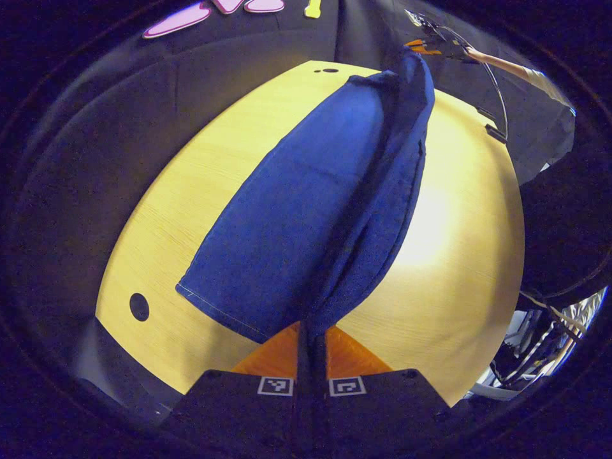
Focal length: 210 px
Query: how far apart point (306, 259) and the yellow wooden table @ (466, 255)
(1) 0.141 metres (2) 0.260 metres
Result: 2
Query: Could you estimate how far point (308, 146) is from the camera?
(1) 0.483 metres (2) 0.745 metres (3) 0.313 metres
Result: 3
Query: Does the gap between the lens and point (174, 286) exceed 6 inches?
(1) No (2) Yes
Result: 2
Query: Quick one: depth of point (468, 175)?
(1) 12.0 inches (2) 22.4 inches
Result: 1
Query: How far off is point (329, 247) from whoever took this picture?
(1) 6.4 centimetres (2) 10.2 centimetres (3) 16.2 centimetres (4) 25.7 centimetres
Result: 4
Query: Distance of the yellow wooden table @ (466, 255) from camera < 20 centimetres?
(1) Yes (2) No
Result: 2
